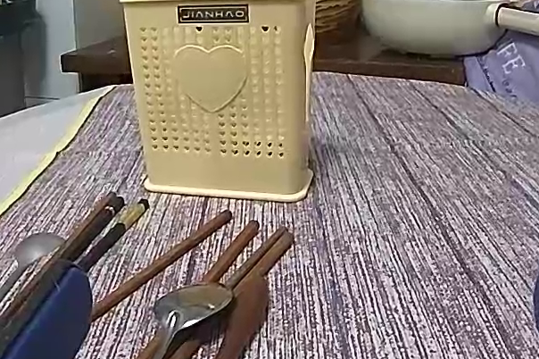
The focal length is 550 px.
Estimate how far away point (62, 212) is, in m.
0.388
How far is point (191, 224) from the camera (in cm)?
37.8
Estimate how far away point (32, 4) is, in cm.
104.7
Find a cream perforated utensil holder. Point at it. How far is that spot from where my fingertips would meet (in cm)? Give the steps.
Where the fingertips would meet: pixel (314, 255), depth ≈ 12.9 cm
Cream perforated utensil holder: pixel (223, 57), depth ≈ 39.1 cm
Forward = object depth − fingertip depth = 39.1 − 12.9 = 26.2 cm
Right of the fingertips ≈ -6.3 cm
Down from the fingertips ≈ -7.0 cm
Total distance = √(forward² + right² + down²) = √(26.2² + (-6.3)² + (-7.0)²) = 27.8 cm
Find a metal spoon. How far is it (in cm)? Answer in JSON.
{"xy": [184, 307], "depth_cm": 26.0}
